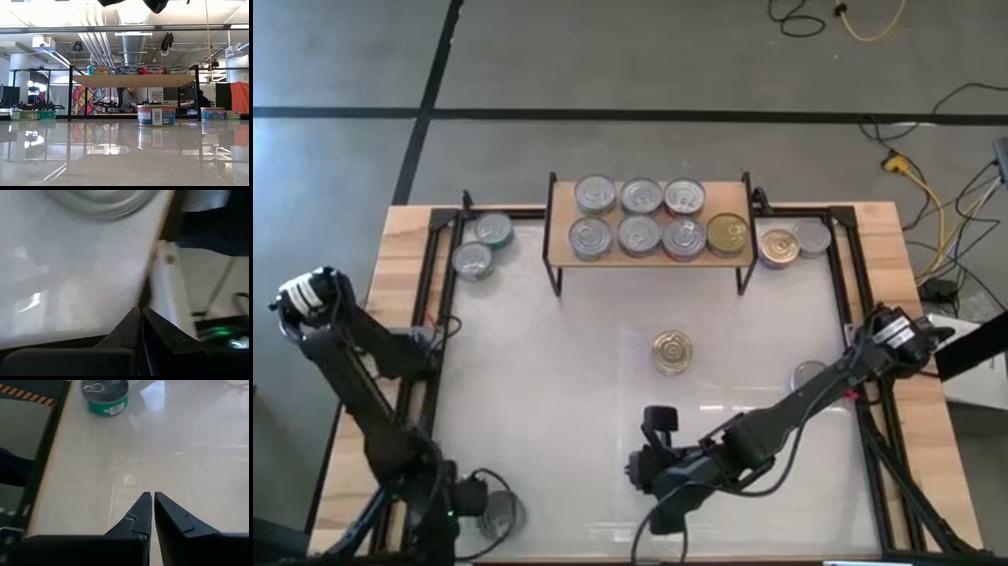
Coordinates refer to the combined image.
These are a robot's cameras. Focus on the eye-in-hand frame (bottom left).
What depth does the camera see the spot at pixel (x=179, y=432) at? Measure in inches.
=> Approximately 11.7 inches.
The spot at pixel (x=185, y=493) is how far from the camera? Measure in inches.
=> I'd estimate 9.8 inches.
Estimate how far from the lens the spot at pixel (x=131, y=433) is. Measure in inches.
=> Maybe 11.7 inches.
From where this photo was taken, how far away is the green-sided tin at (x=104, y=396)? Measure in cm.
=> That's 29.2 centimetres.
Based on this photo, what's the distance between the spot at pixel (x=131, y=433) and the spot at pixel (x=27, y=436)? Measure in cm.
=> About 114.3 centimetres, straight-line.
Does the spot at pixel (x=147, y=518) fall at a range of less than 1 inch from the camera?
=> no
